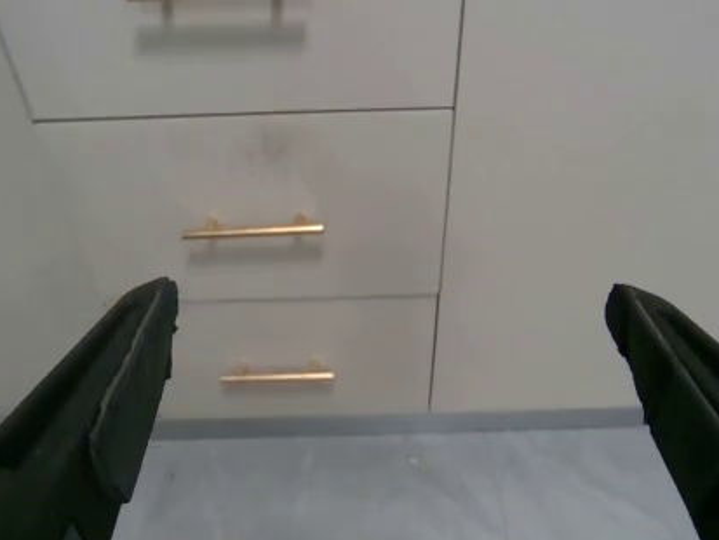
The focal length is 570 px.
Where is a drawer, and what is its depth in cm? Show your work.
Position in the image: (110, 61)
Endpoints: (13, 59), (455, 59)
Apparent span = 455 - 13 = 442 px
Physical span ≈ 40.3 cm
Distance = focal length × physical span / apparent span = 570 × 40.3 / 442 = 52.0 cm
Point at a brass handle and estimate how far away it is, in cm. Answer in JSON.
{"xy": [215, 232], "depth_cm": 62.2}
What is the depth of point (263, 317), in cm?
72.9
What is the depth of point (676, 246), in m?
0.694
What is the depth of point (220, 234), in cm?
62.0
